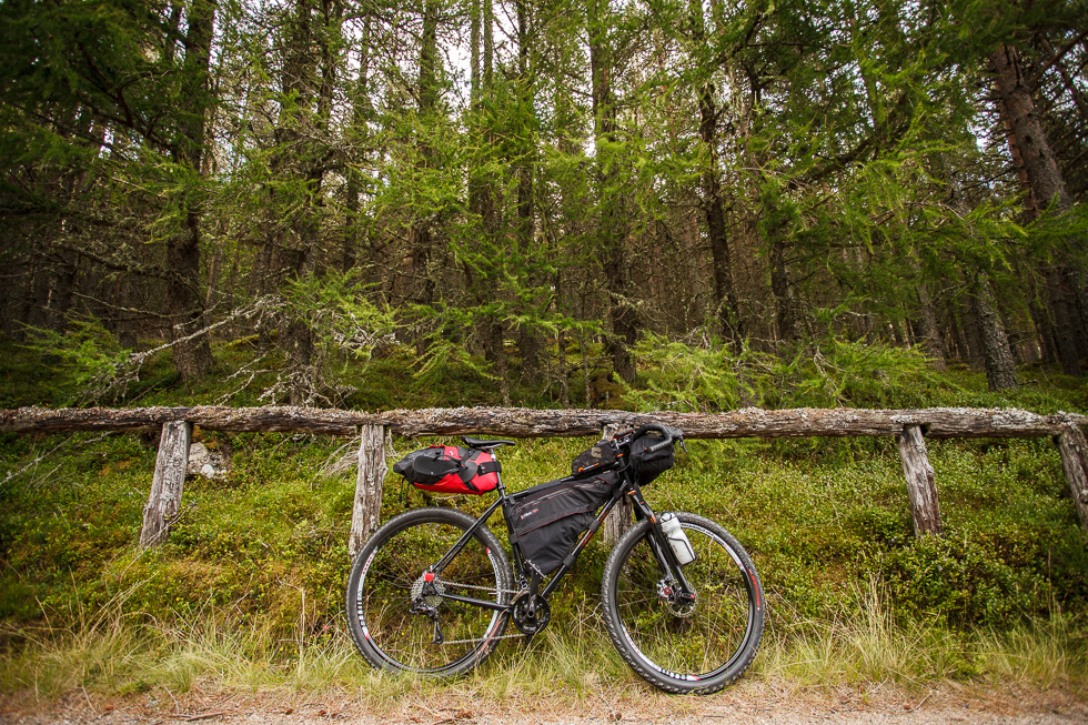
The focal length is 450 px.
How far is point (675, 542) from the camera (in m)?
2.842
